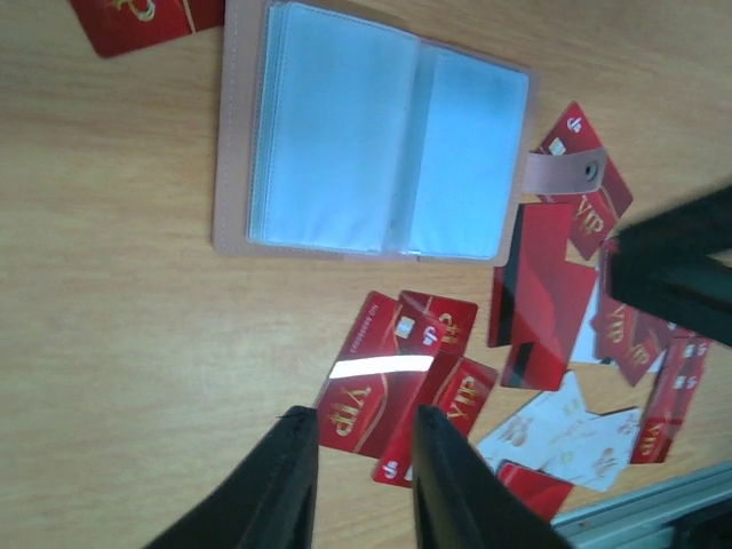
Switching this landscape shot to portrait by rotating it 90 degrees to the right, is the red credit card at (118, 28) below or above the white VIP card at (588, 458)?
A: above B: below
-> A: above
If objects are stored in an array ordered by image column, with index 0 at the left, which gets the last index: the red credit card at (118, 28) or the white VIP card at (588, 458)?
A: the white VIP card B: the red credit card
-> A: the white VIP card
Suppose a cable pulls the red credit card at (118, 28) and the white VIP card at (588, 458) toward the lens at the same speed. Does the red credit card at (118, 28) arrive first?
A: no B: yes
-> B: yes
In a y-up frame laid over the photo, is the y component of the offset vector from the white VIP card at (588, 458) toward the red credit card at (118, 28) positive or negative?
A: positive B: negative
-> A: positive
